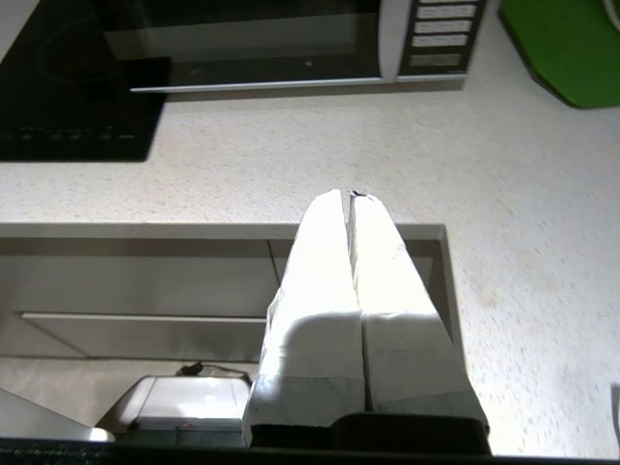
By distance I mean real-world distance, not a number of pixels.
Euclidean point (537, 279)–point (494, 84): 28.8 cm
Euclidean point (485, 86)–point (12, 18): 90.1 cm
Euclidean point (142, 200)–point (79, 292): 27.2 cm
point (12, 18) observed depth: 83.7 cm
